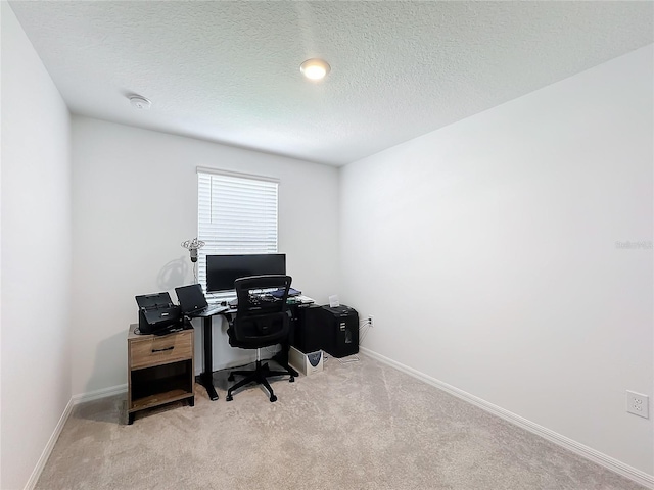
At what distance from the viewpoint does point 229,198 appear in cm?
340

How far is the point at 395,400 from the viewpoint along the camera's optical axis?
2.63m

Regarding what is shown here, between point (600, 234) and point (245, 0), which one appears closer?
point (245, 0)

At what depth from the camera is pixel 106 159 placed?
2.73 m

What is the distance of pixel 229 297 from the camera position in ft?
11.0

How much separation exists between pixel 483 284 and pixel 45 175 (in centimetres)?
333

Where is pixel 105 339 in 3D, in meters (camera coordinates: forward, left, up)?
(2.72, 2.03, -0.87)

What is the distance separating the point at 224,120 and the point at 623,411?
3596 mm

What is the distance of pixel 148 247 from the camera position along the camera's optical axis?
115 inches

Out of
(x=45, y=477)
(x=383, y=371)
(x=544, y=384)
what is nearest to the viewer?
(x=45, y=477)

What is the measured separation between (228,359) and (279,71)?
292cm

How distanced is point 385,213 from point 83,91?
294cm

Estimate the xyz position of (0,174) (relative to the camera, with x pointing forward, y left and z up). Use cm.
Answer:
(136, 149, 32)

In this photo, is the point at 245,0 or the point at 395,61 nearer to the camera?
the point at 245,0

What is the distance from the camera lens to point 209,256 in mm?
3023

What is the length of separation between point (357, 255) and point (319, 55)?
8.41ft

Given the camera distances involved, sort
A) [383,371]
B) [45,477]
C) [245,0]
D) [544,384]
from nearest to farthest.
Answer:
[245,0], [45,477], [544,384], [383,371]

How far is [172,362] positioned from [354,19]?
2810 mm

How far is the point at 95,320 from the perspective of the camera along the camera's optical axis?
2.68m

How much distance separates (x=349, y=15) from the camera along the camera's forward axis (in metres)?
1.49

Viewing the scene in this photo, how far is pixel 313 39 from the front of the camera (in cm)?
165

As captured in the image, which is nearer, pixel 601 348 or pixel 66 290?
pixel 601 348

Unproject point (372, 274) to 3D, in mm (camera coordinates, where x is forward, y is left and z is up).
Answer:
(3713, -569, -364)
